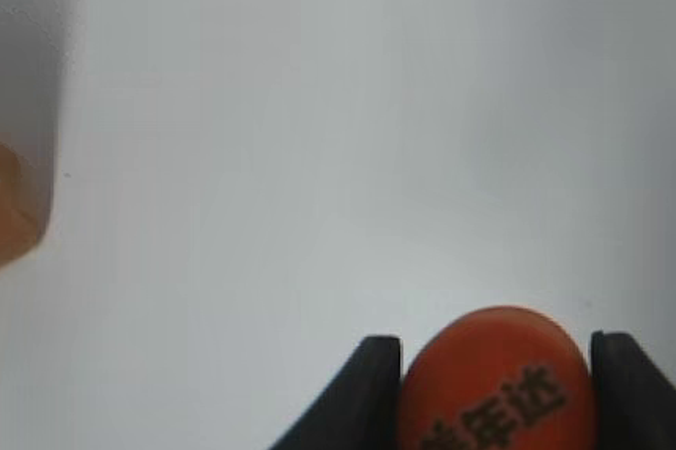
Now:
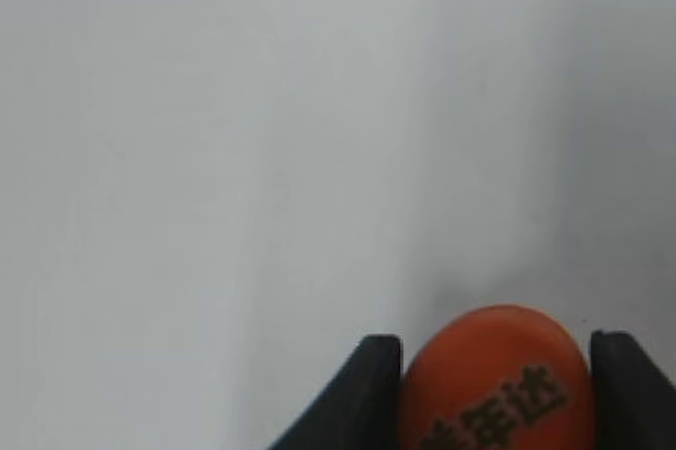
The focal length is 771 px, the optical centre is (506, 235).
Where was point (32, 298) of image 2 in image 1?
[212, 221]
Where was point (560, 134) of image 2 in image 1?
[528, 155]
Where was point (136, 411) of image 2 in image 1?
[276, 290]
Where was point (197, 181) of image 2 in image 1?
[313, 162]
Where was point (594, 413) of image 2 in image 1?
on the gripper
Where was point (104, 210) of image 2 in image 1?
[256, 173]
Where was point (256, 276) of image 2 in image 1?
[347, 220]
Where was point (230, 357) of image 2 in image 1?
[331, 265]
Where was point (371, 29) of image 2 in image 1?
[421, 79]
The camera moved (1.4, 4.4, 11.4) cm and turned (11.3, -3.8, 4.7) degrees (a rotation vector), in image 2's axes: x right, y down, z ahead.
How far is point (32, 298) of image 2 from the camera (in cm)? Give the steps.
Same point in image 1: (212, 221)
Lens distortion: small
Without the rotation = (212, 221) rotated by (-11.3, 3.8, -4.7) degrees = (270, 395)
Disparity in x = 270 - 32 = 238 px
Pixels from centre = 270 - 506 = -236 px
Depth = (focal length * move right - pixels from centre * move ahead) / disparity = (771 * 1.4 - (-236) * 11.4) / 238 = (1079.4 - (-2690.4)) / 238 = 3769.8 / 238 = 15.8 cm
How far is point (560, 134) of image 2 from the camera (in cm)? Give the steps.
Same point in image 1: (528, 155)
Lens distortion: small
Without the rotation = (528, 155) rotated by (-11.3, 3.8, -4.7) degrees = (579, 304)
Disparity in y = 304 - 134 = 170 px
Pixels from centre = 304 - 235 = 69 px
Depth = (focal length * move down - pixels from centre * move ahead) / disparity = (771 * 4.4 - 69 * 11.4) / 170 = (3392.4 - 786.6) / 170 = 2605.8 / 170 = 15.3 cm
